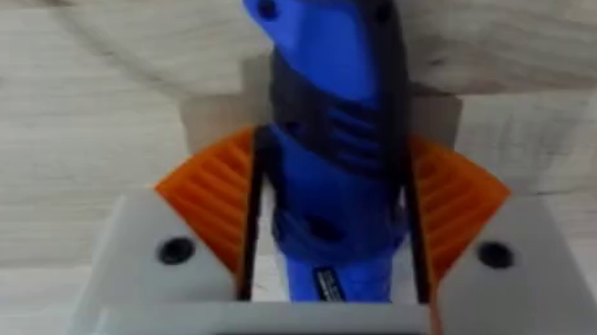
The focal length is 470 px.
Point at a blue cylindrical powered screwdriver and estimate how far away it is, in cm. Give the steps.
Pixel: (336, 162)
Opposite edges: (270, 142), (406, 125)
Size in the image = sqrt((406 - 270)^2 + (142 - 125)^2) = 137 px
Real size: about 5.1 cm
Depth = focal length * real size / size in the image = 470 * 5.1 / 137 = 17.5 cm
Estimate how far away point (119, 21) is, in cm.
16.7
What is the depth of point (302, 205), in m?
0.182
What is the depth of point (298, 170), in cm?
17.7
